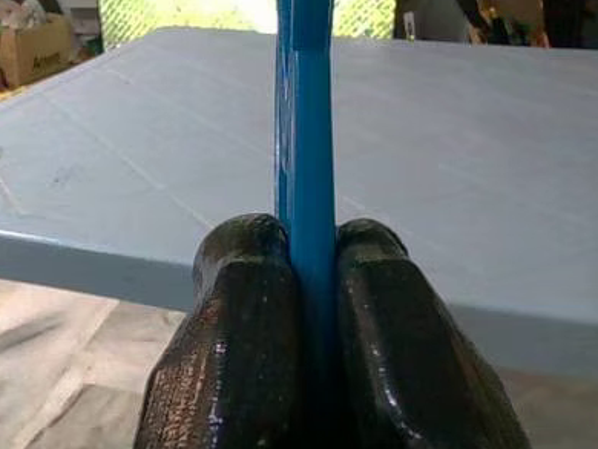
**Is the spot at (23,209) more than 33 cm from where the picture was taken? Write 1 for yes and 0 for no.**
1

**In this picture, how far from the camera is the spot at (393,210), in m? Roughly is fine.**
0.48 m

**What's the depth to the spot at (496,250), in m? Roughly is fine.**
0.43 m

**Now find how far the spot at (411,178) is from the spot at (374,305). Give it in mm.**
474 mm

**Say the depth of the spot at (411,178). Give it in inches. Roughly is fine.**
21 in

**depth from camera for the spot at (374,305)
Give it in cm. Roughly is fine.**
7 cm

